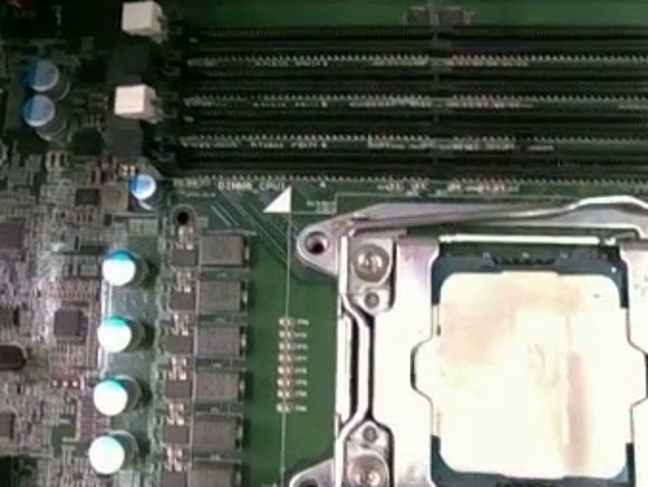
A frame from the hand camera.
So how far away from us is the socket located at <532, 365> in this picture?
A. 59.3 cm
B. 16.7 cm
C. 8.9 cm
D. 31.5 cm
B. 16.7 cm
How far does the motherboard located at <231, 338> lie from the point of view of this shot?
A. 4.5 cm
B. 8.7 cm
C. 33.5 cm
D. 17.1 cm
D. 17.1 cm
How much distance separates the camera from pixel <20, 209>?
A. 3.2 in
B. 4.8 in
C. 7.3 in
C. 7.3 in
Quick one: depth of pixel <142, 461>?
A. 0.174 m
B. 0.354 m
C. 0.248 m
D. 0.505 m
A. 0.174 m
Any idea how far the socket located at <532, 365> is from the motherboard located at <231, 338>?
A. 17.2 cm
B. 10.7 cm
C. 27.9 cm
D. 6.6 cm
D. 6.6 cm
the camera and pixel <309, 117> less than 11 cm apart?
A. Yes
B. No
B. No
